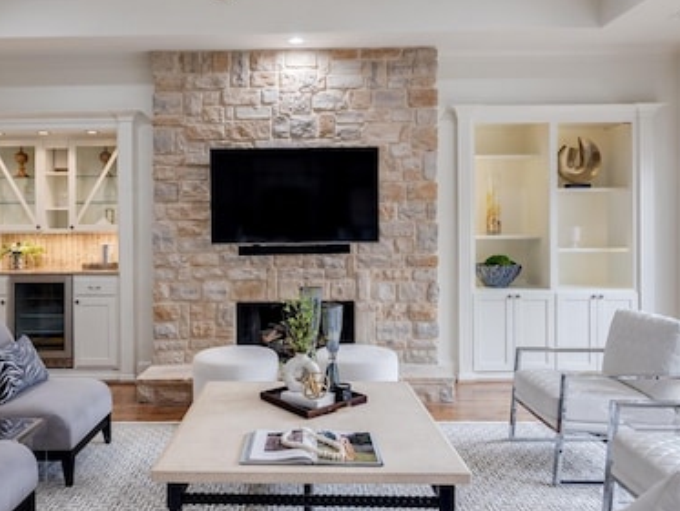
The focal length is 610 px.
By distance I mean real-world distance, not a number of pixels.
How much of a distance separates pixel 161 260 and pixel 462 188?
8.42 ft

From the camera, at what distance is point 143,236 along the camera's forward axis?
199 inches

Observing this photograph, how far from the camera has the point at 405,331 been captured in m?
5.06

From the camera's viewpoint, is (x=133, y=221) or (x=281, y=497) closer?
(x=281, y=497)

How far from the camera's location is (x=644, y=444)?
2.54m

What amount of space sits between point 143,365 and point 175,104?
220cm

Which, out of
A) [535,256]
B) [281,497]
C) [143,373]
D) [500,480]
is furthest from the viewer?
[535,256]

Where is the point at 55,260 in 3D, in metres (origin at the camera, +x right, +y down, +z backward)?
(-2.83, 0.05, -5.85)

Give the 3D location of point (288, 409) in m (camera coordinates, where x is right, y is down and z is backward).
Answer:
(-0.24, 0.70, -2.78)

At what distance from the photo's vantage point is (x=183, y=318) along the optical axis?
194 inches

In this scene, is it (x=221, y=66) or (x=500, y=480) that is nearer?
(x=500, y=480)

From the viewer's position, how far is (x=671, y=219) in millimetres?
5389

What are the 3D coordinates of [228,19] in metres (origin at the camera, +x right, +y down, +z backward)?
(-0.83, -1.75, -4.41)

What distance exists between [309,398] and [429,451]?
2.25 ft

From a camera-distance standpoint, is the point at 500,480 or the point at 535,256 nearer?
the point at 500,480

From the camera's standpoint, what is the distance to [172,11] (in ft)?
14.5

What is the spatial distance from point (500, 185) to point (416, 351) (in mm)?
1767

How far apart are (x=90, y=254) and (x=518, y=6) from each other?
14.4 feet

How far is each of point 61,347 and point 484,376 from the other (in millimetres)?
3657

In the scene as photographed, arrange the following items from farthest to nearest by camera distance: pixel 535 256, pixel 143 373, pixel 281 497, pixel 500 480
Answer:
pixel 535 256 > pixel 143 373 > pixel 500 480 > pixel 281 497

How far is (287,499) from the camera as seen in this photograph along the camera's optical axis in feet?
7.65

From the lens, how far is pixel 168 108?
15.9 feet

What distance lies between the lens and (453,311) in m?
5.30
